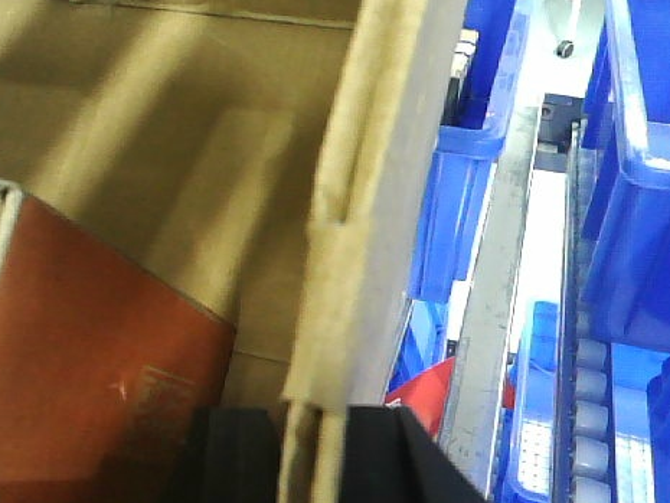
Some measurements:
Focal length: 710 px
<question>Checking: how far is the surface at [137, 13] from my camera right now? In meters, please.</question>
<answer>Somewhere near 0.338 m.</answer>
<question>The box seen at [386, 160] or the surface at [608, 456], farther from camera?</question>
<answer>Probably the surface at [608, 456].</answer>
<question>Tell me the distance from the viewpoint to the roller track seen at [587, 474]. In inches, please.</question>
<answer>20.7 in or so.</answer>
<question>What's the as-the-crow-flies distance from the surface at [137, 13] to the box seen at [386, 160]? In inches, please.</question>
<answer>My estimate is 10.9 in.</answer>
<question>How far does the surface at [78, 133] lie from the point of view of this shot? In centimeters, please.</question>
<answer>Looks like 31.1 cm.</answer>
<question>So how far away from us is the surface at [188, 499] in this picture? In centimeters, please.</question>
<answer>It's 9.0 cm away.</answer>
